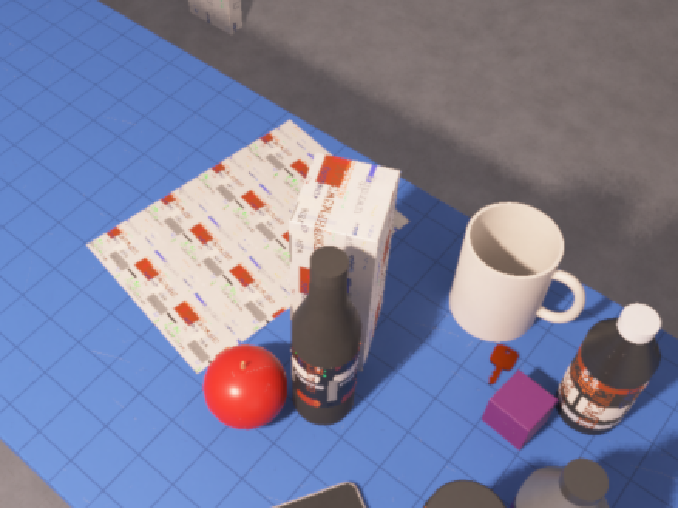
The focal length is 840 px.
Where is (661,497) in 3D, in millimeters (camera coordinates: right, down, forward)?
(288, 219, 783)

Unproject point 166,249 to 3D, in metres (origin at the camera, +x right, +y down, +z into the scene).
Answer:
(-0.192, -0.005, 0.923)

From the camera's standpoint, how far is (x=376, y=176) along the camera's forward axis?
70.7 cm

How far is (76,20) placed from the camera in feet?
3.756

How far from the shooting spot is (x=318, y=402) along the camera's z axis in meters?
0.769

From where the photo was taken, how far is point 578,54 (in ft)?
6.836

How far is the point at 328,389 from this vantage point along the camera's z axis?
2.453 feet

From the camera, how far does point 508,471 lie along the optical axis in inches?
31.14

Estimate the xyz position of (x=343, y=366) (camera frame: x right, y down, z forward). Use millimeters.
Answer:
(3, 96, 721)

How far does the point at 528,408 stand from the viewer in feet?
2.560

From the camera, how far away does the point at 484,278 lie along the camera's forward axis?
0.797 metres

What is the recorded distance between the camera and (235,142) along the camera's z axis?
1.020m
